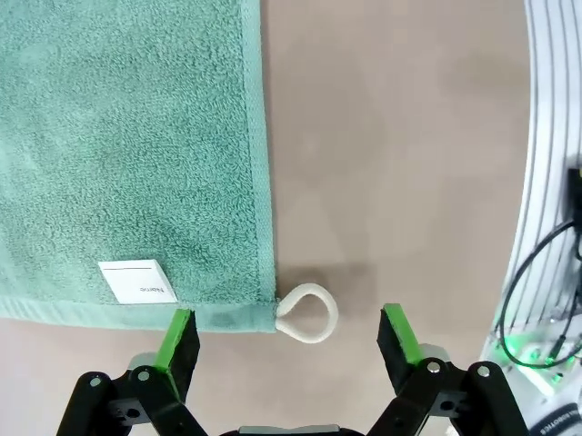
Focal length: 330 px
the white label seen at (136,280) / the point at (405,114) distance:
0.149 m
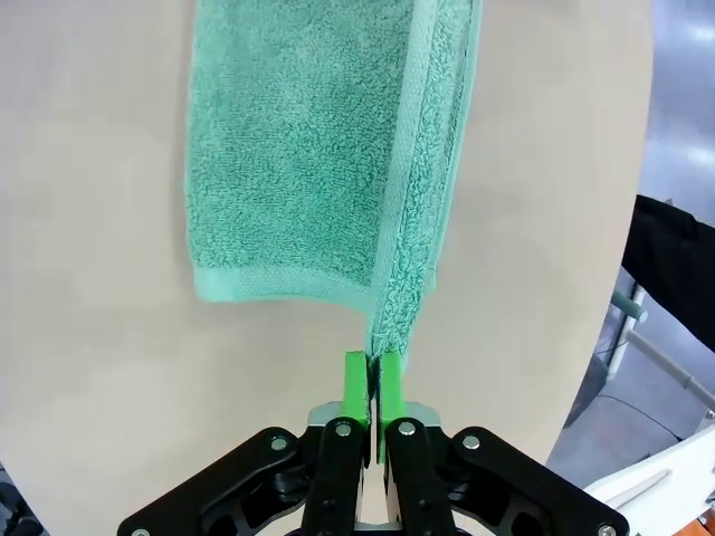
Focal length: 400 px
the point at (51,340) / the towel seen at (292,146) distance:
0.222 m
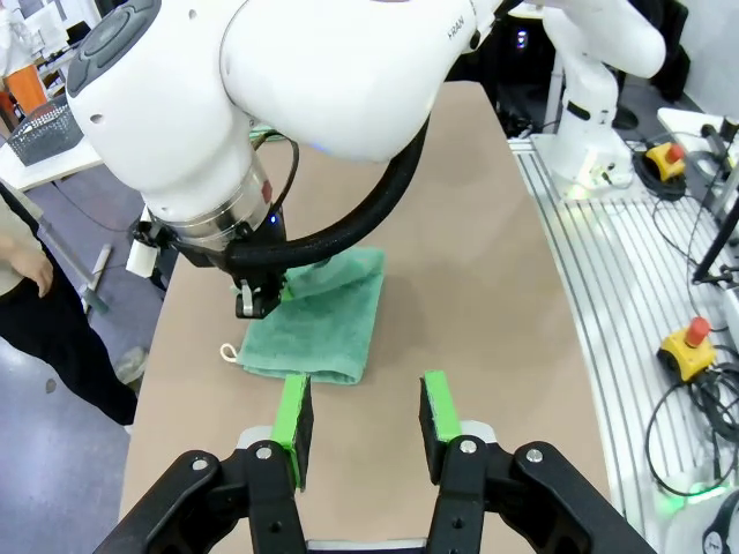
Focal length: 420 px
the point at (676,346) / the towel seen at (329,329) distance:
0.542 m
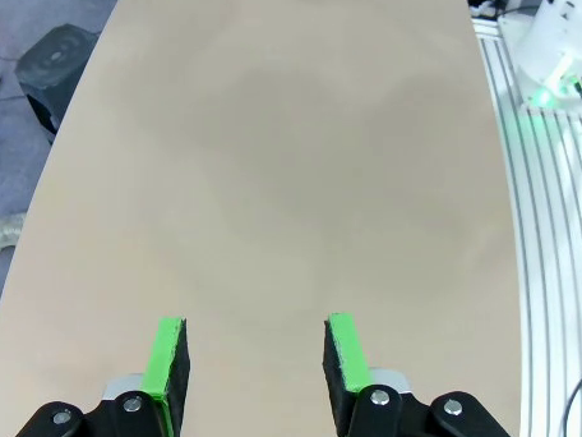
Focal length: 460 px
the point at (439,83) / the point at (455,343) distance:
0.346 m
